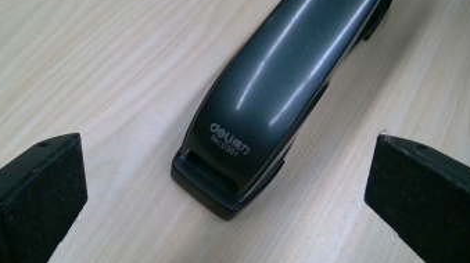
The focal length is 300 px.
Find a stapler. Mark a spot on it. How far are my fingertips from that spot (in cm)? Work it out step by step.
Where the fingertips would meet: at (232, 150), depth ≈ 11.2 cm
Stapler: at (269, 86), depth ≈ 13.6 cm
Ahead = object depth - fingertip depth = 13.6 - 11.2 = 2.4 cm
Right of the fingertips ≈ 1.9 cm
Down from the fingertips ≈ -2.9 cm
Total distance = √(ahead² + right² + down²) = √(2.4² + 1.9² + (-2.9)²) = 4.2 cm
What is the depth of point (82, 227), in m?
0.16
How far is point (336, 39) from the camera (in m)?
0.14
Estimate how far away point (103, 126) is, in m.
0.19
